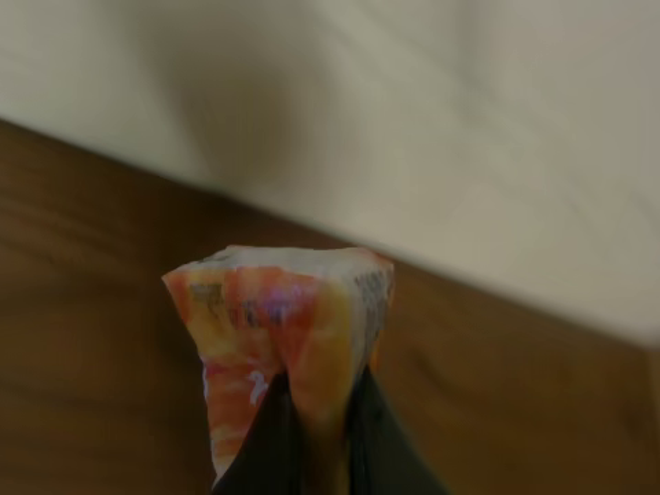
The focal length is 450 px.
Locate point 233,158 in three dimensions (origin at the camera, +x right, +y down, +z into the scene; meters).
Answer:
(-0.053, -0.048, 0.242)

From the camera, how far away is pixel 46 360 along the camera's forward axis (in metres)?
0.197

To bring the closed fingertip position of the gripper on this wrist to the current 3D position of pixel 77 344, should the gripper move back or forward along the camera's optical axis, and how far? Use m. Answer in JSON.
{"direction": "forward", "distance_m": 0.112}

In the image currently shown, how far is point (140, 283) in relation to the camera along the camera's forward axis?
0.230 metres

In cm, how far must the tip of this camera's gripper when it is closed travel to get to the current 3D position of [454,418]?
28.5

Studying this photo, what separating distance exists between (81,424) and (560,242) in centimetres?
32.5

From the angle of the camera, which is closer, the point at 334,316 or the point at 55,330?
the point at 334,316

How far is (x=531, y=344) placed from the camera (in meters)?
0.426

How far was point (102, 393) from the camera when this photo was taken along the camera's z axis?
20.7cm

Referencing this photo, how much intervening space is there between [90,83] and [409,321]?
25.7 cm

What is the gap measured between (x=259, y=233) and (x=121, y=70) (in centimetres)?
12.5

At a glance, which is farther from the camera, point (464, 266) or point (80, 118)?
point (464, 266)

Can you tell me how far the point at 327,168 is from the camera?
24.8cm

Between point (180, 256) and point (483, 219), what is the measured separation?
0.196 metres

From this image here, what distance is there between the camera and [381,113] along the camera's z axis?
208 mm

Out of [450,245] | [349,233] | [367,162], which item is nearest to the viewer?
[367,162]

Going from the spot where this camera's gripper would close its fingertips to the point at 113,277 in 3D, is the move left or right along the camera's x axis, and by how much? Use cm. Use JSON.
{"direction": "left", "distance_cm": 10.6}

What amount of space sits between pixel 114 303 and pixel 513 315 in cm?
34.5

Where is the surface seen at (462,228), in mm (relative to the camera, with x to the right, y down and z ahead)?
(93, -13, 318)

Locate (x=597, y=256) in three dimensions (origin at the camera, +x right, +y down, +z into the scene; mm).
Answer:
(207, 7, 354)

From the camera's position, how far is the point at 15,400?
18.7 cm

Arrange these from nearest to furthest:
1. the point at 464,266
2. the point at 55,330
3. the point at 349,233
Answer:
1. the point at 55,330
2. the point at 349,233
3. the point at 464,266

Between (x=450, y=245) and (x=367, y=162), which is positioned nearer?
(x=367, y=162)

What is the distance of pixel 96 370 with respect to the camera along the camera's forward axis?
0.209m

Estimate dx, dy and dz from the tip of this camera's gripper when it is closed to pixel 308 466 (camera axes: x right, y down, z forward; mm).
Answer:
(1, 3, -18)

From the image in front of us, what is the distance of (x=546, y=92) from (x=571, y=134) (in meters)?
0.035

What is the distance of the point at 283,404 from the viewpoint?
7.8 cm
